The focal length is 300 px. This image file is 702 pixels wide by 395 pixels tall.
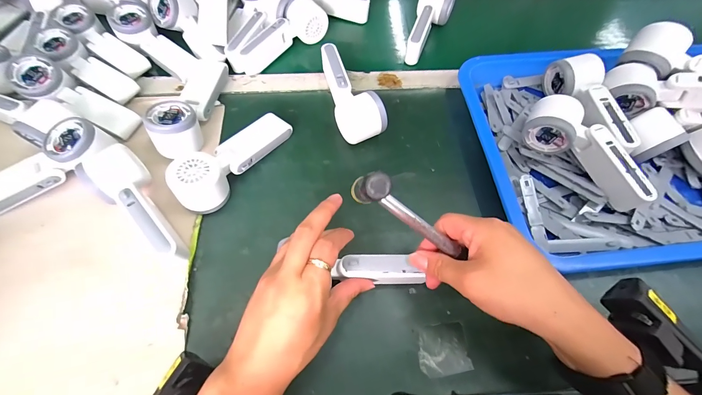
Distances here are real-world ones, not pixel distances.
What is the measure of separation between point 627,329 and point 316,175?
0.337 metres

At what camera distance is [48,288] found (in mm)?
336

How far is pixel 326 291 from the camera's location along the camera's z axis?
24.2 cm

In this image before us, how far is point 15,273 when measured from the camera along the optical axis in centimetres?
34.0

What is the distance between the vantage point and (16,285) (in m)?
0.335

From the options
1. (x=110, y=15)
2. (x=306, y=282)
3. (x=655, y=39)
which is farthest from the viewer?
(x=110, y=15)

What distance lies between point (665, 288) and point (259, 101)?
0.564m

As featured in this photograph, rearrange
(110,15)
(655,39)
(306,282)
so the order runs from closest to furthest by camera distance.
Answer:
1. (306,282)
2. (655,39)
3. (110,15)

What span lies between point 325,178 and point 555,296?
0.277m

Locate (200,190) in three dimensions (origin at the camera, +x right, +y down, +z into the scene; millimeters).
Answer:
(-169, -8, 339)

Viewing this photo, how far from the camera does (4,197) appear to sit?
0.363 metres

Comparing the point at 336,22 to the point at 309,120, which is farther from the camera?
the point at 336,22

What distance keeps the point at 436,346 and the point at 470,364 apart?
0.036 metres

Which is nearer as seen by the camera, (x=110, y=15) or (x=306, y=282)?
(x=306, y=282)

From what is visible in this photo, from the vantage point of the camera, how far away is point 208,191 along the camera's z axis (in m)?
0.343

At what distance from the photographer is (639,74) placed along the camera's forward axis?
1.306 feet

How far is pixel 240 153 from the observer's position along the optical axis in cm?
38.3

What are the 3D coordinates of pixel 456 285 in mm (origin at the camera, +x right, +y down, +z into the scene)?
(89, 75, 257)

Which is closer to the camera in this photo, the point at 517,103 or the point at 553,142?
the point at 553,142

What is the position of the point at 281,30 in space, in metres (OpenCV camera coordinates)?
(-0.113, -0.270, 0.490)

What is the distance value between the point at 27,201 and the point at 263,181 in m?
0.282

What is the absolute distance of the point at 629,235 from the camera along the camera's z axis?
352mm

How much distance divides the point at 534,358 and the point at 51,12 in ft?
2.640
